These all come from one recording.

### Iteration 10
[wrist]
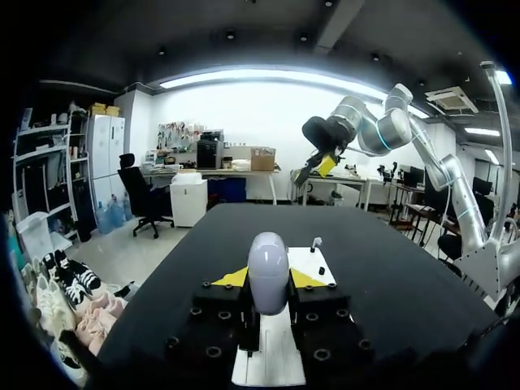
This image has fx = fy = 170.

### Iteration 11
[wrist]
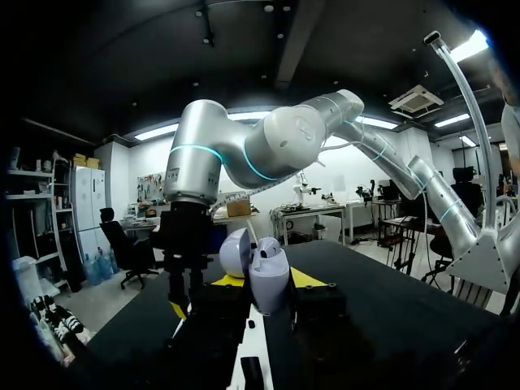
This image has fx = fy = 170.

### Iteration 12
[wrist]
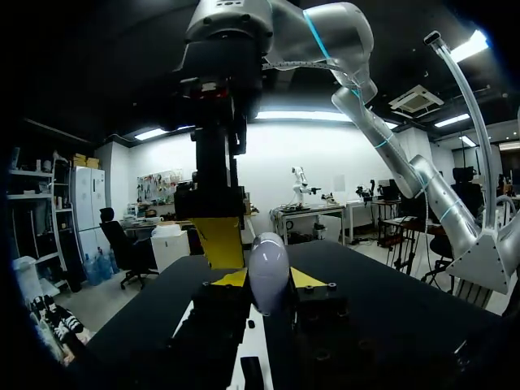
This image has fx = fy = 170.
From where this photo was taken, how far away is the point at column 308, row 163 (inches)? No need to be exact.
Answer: About 127 in.
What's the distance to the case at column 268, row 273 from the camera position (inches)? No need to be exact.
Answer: About 3 in.
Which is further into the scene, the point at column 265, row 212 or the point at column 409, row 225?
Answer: The point at column 265, row 212.
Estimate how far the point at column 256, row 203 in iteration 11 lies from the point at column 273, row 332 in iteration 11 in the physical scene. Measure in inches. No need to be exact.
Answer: About 114 in.
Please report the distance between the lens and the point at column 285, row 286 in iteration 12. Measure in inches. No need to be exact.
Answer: About 3 in.
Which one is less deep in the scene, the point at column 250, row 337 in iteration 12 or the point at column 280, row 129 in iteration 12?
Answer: The point at column 250, row 337 in iteration 12.
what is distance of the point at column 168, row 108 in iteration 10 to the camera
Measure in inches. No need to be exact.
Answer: About 108 in.
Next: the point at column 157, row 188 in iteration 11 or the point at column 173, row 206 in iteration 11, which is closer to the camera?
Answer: The point at column 173, row 206 in iteration 11.
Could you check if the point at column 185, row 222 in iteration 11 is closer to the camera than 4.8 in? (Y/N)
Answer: N.
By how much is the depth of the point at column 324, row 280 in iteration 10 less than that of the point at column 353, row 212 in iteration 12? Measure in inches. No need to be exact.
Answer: 119 in.
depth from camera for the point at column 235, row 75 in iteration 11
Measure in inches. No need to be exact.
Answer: About 92 in.
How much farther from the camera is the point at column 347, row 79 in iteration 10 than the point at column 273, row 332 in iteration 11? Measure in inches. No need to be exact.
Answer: 76 in.
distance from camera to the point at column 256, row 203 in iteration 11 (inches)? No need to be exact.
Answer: About 122 in.
